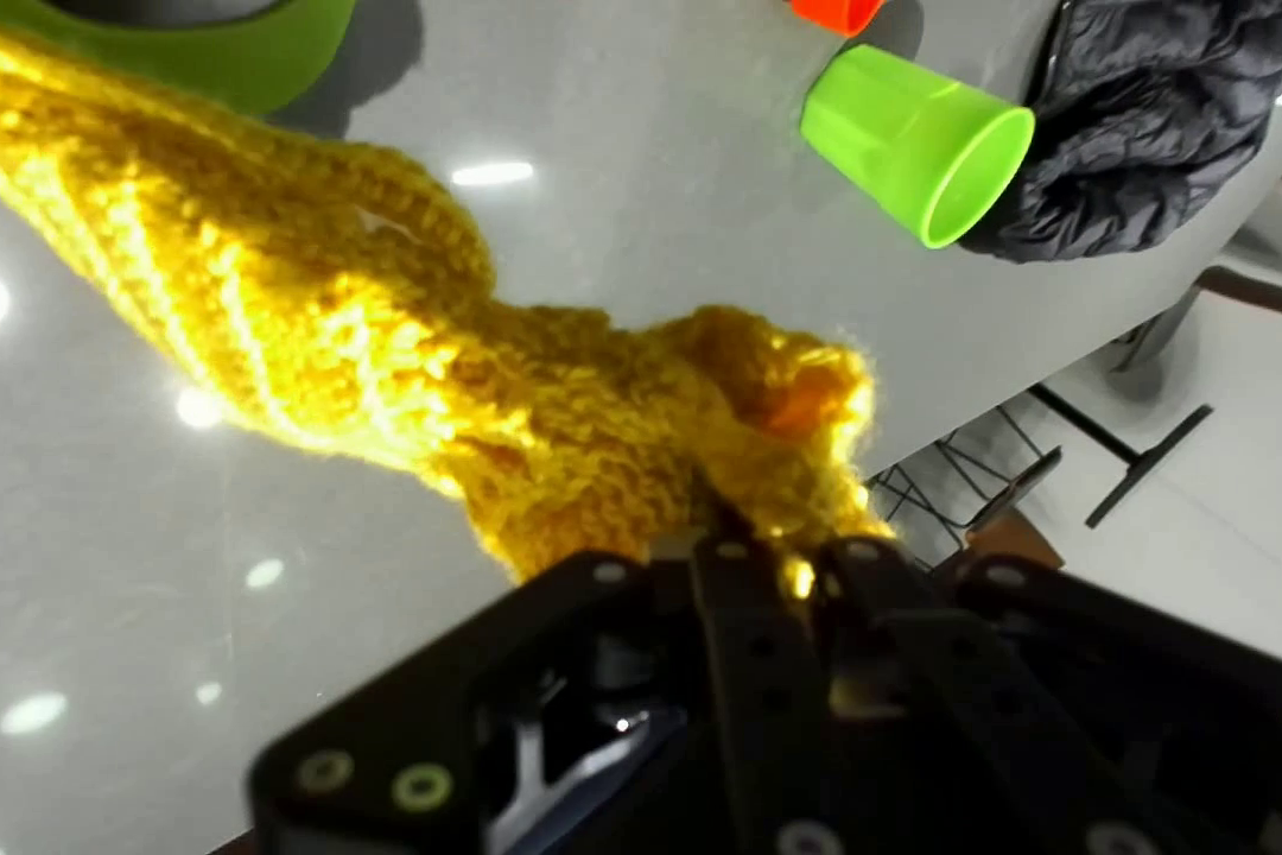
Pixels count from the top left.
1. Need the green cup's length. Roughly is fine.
13 centimeters.
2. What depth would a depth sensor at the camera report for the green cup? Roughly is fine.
47 centimeters.
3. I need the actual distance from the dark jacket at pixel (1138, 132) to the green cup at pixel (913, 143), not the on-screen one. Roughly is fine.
39 centimeters.
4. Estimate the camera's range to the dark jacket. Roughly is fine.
73 centimeters.
